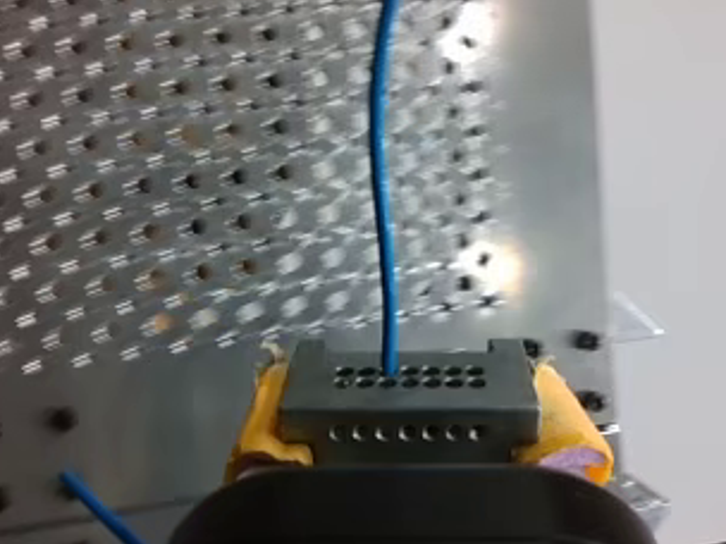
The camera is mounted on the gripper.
farther from lens, the surface at (617, 335) or the surface at (177, 139) = the surface at (617, 335)
the surface at (595, 261) range from camera = 345 mm
direct distance the surface at (617, 335)–the surface at (483, 187) = 114 mm
camera-to-surface at (521, 196) distance = 339 mm
distance from camera to the surface at (688, 385) = 381 mm
depth at the surface at (696, 46) = 352 mm
